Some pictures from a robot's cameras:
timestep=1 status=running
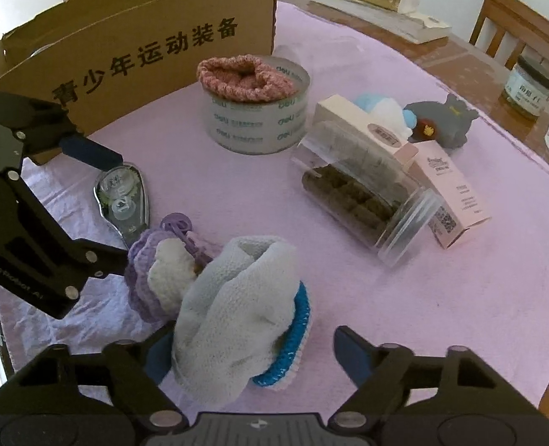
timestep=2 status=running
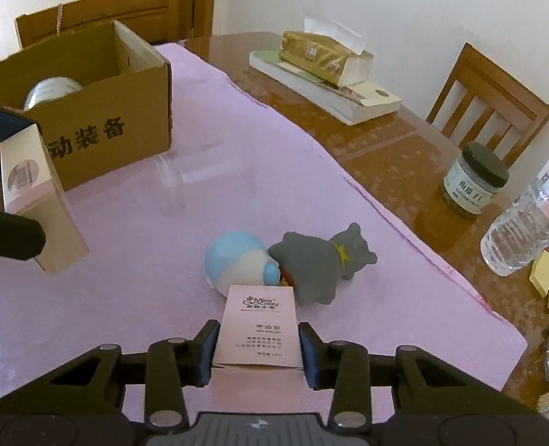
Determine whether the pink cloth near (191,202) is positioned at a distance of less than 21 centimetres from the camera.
No.
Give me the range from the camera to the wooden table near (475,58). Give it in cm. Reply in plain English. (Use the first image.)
The wooden table near (475,58) has a depth from the camera of 42.0 centimetres.
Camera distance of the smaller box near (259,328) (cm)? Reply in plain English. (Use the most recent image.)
The camera sees the smaller box near (259,328) at a depth of 13.1 centimetres.
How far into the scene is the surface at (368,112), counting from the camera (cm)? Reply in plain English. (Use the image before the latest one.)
Relative to the camera, the surface at (368,112) sits at a depth of 21.9 centimetres.
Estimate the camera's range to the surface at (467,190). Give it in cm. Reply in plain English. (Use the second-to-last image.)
The estimated depth of the surface at (467,190) from the camera is 19.5 centimetres.
